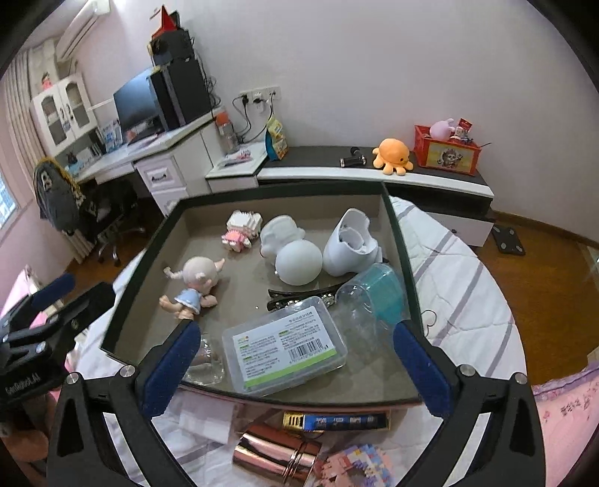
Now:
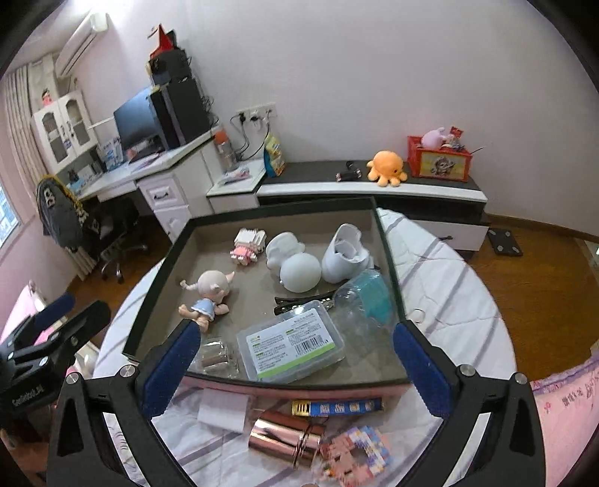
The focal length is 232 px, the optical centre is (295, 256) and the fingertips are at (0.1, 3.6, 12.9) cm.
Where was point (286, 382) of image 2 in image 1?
[277, 393]
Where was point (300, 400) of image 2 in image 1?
[292, 412]
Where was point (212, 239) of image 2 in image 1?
[204, 222]
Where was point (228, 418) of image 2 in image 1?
[212, 427]
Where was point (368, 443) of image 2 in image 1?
[368, 465]
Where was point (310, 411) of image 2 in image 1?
[304, 424]
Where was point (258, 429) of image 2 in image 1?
[244, 445]
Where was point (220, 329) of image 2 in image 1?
[207, 323]
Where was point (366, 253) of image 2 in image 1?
[374, 243]
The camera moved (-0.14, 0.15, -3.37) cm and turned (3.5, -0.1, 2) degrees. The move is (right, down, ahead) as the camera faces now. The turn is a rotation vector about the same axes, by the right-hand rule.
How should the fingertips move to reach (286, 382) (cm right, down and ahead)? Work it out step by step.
Match in image 1: (277, 393)
Lens distortion: large, but it has little effect on this depth
Corrected for the turn = (277, 393) rotated by (-3.5, 0.1, -2) degrees = (282, 413)
Parallax in y = 413 - 382 = 31 px
Pixels from centre = 413 - 256 = 157 px
Depth = (focal length · move down - pixels from centre · move ahead) / parallax = (232 · 0.15 - 157 · (-3.37)) / 31 = (34.8 - (-529.09)) / 31 = 563.89 / 31 = 18.2 cm
Right of the camera ≈ -0.8 cm
Down from the camera ≈ 11.1 cm
Offset = (right, down, depth) - fingertips = (-0.8, 11.1, 18.2) - (0.1, 3.6, 12.9) = (-0.9, 7.5, 5.3) cm
Between the fingers? no
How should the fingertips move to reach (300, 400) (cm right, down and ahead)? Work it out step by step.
Match in image 1: (292, 412)
Lens distortion: too large to triangulate
Depth by eye ≈ 17.1 cm
Right of the camera ≈ 0.4 cm
Down from the camera ≈ 12.3 cm
Offset = (right, down, depth) - fingertips = (0.4, 12.3, 17.1) - (0.1, 3.6, 12.9) = (0.3, 8.7, 4.2) cm
Between the fingers? no
